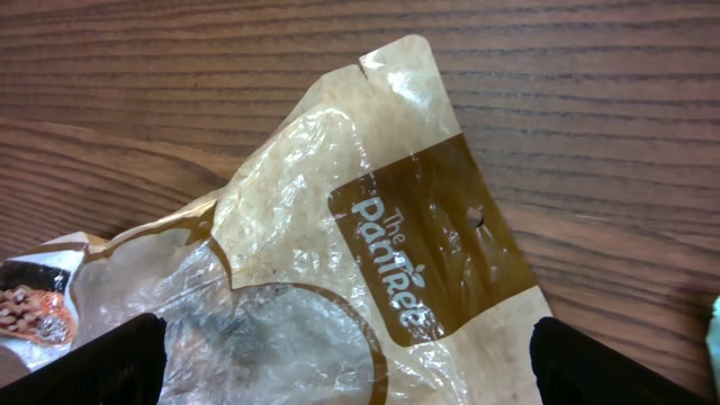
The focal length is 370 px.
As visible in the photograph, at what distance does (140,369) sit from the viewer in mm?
84

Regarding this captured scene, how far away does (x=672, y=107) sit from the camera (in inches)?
5.38

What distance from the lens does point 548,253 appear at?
14.9 cm

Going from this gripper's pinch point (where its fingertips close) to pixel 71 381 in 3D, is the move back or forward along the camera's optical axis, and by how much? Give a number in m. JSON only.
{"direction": "back", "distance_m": 0.030}

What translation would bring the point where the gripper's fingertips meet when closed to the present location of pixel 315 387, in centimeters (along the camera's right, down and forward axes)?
(-1.7, 4.3, 5.7)

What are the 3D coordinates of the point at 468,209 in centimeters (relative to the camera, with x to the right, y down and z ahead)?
(4.6, 0.4, 15.0)

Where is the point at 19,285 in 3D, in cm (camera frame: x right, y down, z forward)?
(-14.6, 3.7, 15.7)

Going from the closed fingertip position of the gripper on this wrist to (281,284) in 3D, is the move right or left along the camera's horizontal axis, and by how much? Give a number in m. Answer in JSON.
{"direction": "left", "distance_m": 0.029}

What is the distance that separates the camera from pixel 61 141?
18.9cm

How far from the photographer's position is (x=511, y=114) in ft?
0.483

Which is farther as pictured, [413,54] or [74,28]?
[74,28]

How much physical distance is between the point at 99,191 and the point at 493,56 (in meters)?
0.200

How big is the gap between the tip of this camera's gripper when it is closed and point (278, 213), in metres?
0.063

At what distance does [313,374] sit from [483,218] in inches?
3.76

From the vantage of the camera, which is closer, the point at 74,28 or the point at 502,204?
the point at 502,204

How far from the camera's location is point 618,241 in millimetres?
144

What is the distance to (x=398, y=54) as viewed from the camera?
0.500 ft

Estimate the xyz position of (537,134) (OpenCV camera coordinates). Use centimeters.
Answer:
(7.3, -2.7, 14.6)

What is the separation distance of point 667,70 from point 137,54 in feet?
0.749

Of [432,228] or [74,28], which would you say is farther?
[74,28]

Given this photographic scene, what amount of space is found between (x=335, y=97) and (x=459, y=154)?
0.183ft

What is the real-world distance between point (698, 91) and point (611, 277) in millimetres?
76

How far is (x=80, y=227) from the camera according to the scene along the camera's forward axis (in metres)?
0.191

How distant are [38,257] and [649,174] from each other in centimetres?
25.5

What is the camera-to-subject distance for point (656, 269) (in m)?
0.142
